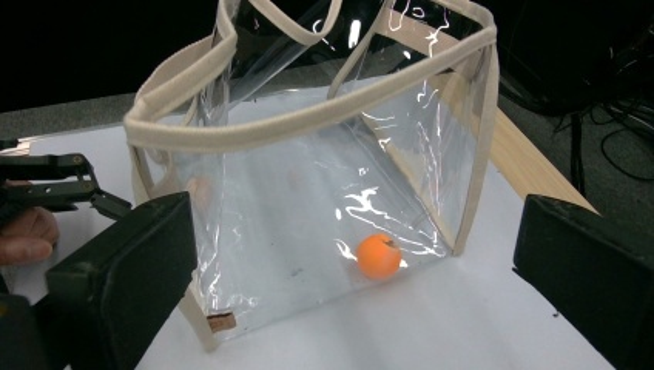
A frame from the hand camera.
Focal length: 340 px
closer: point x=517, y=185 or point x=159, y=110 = point x=159, y=110
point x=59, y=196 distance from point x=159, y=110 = 6.1 inches
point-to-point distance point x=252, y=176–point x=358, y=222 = 5.0 inches
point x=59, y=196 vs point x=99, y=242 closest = point x=99, y=242
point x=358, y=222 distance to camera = 13.6 inches
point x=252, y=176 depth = 14.6 inches
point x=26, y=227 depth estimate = 9.6 inches
